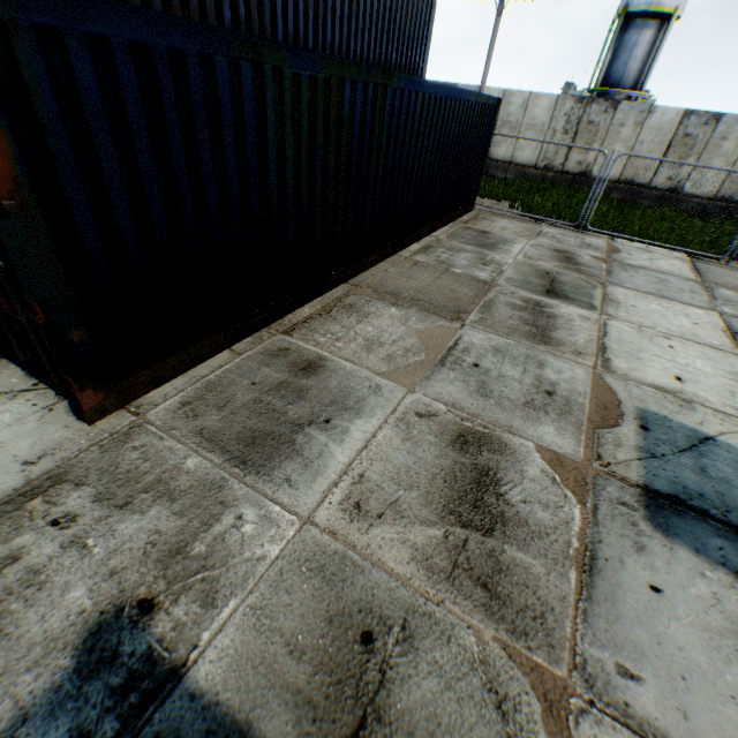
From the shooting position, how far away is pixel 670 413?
448 cm

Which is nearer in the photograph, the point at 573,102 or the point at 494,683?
the point at 494,683

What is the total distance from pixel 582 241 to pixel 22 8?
38.8ft

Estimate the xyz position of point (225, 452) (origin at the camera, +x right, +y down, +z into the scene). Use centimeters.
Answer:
(-129, 75, 330)

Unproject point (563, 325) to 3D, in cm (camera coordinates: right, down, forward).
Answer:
(320, -71, 609)

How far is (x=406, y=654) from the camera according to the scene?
88.4 inches

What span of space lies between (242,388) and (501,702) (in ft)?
10.9

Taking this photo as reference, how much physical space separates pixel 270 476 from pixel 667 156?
69.0ft

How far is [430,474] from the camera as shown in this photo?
3355 mm

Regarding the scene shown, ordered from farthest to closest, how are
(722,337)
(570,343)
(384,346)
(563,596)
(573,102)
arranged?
1. (573,102)
2. (722,337)
3. (570,343)
4. (384,346)
5. (563,596)

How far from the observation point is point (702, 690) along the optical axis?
2262 mm

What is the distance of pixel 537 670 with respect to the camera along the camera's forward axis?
7.39ft

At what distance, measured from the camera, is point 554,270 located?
27.1ft

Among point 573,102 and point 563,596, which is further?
point 573,102

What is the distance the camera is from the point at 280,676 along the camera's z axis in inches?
82.7

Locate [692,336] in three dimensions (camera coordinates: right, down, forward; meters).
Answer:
(5.52, -0.56, 6.30)

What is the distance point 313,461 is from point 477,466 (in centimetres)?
155

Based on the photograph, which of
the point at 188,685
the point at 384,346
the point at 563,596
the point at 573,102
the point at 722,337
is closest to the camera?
the point at 188,685

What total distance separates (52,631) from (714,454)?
588 centimetres

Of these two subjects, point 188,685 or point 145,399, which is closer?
point 188,685

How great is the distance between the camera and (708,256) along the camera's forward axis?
1018 cm

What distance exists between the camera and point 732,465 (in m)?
3.87

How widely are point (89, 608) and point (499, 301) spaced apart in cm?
651
